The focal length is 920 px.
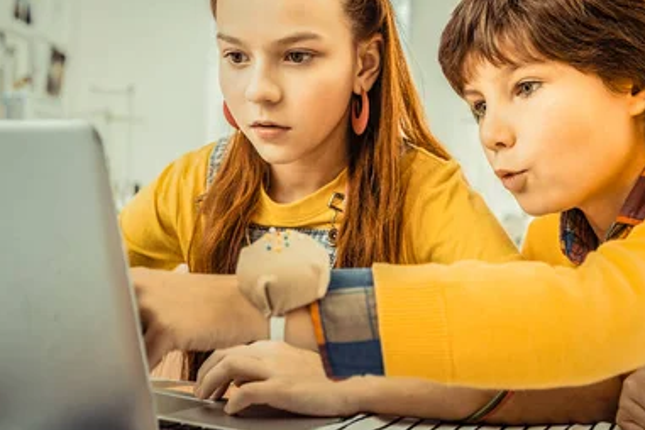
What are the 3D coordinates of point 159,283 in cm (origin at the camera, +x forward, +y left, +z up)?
(58, 10, -4)

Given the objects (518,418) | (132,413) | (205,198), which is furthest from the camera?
(205,198)

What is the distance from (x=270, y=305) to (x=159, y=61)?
264cm

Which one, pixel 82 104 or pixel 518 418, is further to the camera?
pixel 82 104

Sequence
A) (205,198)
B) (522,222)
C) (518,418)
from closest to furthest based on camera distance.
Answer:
(518,418) < (205,198) < (522,222)

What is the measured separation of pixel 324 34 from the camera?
3.58 feet

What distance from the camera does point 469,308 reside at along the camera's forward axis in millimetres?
578

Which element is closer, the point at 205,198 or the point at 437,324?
the point at 437,324

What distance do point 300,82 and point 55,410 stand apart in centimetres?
59

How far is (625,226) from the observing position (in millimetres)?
876

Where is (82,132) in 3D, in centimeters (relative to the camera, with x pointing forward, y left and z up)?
(48, 12, 4)

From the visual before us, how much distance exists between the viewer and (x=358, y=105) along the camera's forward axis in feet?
3.84

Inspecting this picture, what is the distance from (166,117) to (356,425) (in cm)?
252

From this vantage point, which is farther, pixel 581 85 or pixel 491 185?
pixel 491 185

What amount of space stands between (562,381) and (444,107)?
95.4 inches

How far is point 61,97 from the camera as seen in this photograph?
2980mm

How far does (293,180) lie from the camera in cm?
121

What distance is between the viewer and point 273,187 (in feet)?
4.06

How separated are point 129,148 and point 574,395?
2.55 m

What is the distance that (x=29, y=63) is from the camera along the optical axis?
2.84 m

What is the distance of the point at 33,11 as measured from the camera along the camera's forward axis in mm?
2831

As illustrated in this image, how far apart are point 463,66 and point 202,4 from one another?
2190mm

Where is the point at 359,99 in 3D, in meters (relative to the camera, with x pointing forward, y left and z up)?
(1.17, -0.05, 0.15)
